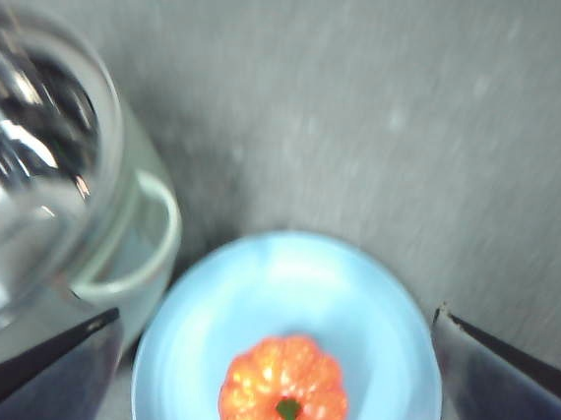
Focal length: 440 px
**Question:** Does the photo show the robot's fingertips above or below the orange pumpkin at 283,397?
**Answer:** above

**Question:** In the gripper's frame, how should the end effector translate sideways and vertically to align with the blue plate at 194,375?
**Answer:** 2.3 inches to the left, then 5.2 inches down

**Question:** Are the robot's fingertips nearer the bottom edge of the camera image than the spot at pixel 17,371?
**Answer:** no

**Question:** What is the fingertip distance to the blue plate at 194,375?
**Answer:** 8.0 inches

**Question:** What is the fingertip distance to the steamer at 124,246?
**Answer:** 5.3 inches

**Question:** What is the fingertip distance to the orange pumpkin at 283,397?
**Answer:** 5.3 inches

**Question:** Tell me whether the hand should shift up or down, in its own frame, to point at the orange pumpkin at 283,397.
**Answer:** down

